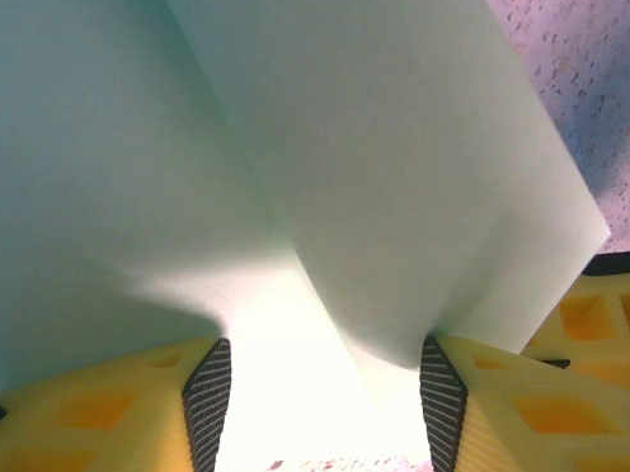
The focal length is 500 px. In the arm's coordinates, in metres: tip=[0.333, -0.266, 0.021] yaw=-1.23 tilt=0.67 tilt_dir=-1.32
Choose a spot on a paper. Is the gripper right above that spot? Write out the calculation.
Paper: at (292, 126)
Going straight down, the gripper lands at: (287, 320)
Error right in the picture ≈ 0.003 m
Error up in the picture ≈ 0.044 m
Picture right, in the arm's axes = (cos(yaw), sin(yaw)) = (cos(-1.23), sin(-1.23)) = (0.334, -0.942)
Picture up, in the arm's axes = (-sin(yaw), cos(yaw)) = (0.942, 0.334)
Move = error right × picture right + error up × picture up = 0.003 × (0.334, -0.942) + 0.044 × (0.942, 0.334) = (0.042, 0.012) m
Target = tip + move = (0.333, -0.266) + (0.042, 0.012) = (0.375, -0.254) m
Length of the move = √(0.042² + 0.012²) = 0.044 m
Lined up (within 0.02 m)? 0.044 ≥ 0.02, so no
